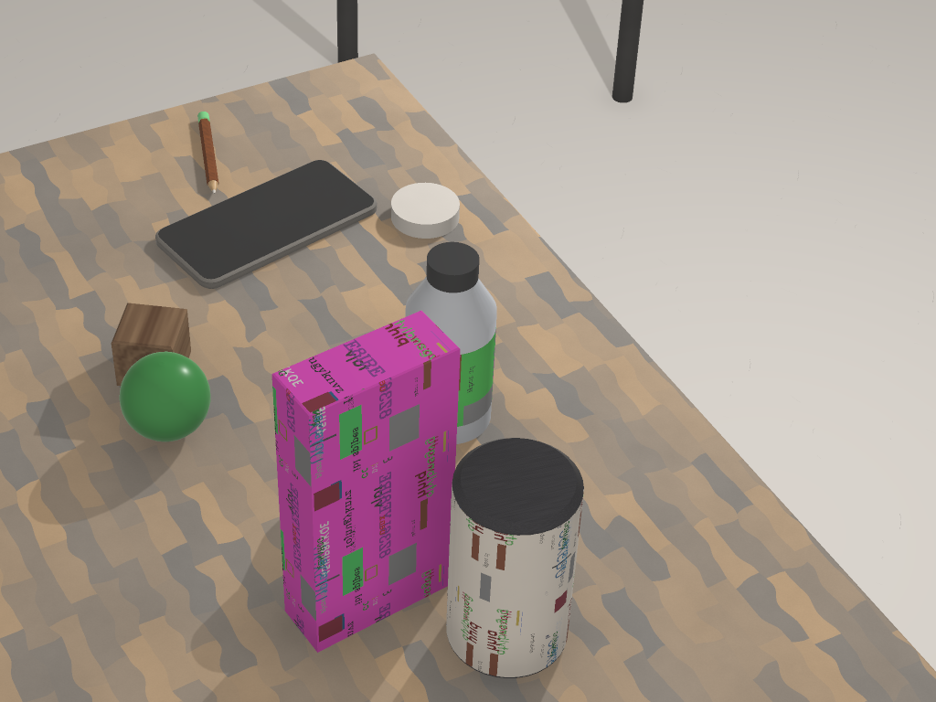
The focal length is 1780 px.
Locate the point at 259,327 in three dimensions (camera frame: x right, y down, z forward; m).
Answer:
(-0.135, -0.015, 1.148)

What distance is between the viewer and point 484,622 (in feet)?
3.004

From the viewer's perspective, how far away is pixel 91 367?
111.5cm

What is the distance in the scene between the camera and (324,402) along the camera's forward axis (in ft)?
2.760

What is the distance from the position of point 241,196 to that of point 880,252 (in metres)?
1.164

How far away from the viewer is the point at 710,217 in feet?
7.325

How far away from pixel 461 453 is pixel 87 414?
0.229 metres

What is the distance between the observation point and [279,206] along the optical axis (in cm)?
122.9

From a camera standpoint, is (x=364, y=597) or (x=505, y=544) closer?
(x=505, y=544)

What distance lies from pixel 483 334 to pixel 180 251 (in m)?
0.265

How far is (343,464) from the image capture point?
34.35 inches

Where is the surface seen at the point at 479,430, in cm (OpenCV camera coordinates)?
(0.7, 4.8, 107.9)

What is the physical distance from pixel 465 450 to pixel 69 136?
0.423 meters

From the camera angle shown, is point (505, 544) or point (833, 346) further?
point (833, 346)

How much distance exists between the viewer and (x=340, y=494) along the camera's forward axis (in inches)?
34.85

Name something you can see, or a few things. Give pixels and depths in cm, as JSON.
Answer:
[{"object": "ball", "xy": [164, 397], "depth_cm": 103.3}, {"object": "can", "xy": [512, 556], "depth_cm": 87.7}]

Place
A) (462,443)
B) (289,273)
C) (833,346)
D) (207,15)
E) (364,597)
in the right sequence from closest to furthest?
(364,597) < (462,443) < (289,273) < (833,346) < (207,15)

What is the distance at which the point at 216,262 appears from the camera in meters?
1.182
